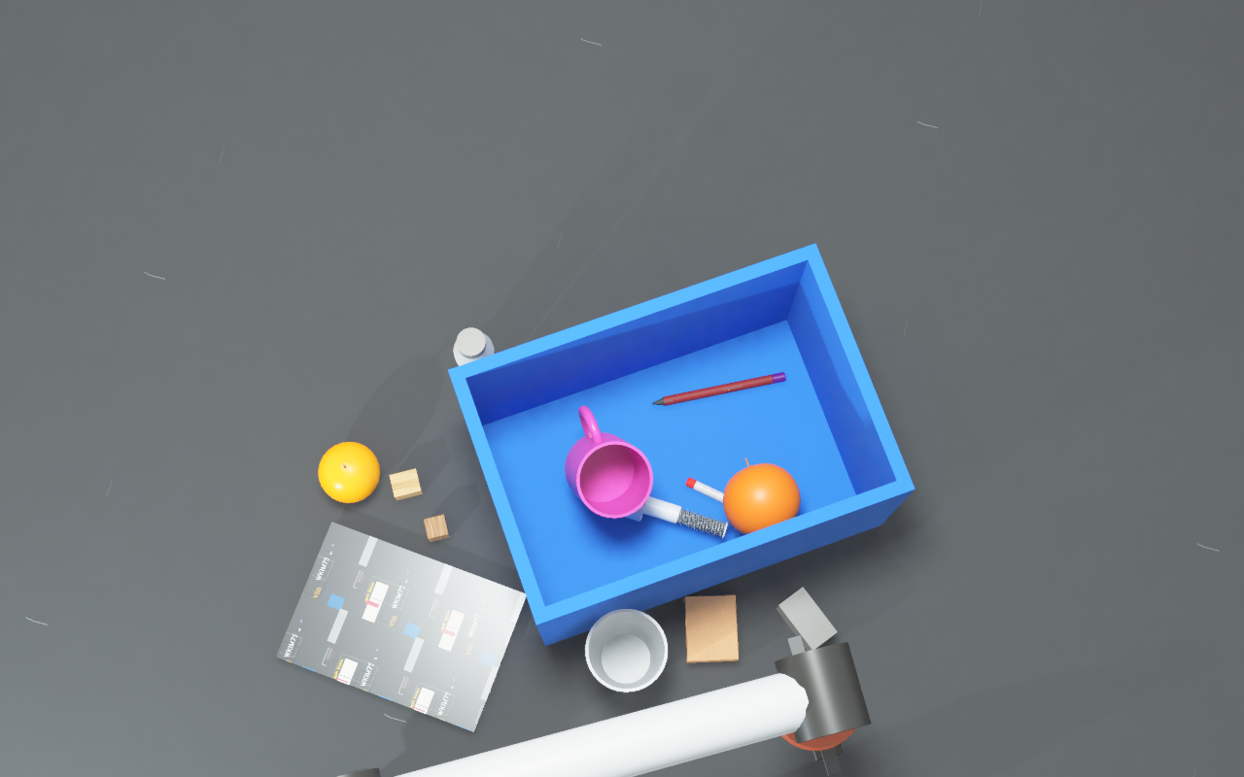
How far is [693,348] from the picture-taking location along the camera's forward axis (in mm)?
1892

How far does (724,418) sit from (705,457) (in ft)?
0.161

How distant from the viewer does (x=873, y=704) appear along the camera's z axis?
1826mm

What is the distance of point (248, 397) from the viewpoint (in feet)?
6.233

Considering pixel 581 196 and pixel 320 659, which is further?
pixel 581 196

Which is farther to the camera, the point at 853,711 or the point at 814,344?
the point at 814,344

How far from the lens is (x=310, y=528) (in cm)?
186.7

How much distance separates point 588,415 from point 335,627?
358 mm

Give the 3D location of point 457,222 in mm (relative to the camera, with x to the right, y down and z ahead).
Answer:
(-184, -185, 1947)

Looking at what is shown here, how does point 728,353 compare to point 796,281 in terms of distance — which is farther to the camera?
point 728,353

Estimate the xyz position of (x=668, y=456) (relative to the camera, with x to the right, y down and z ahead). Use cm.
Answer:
(5.0, 7.4, 188.3)

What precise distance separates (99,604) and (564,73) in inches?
30.57

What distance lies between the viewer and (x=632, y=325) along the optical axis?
1713 mm

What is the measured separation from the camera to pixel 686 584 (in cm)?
174.6

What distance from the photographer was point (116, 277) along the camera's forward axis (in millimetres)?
1931

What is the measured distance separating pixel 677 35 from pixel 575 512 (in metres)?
0.565

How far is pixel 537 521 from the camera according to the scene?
1.866 metres

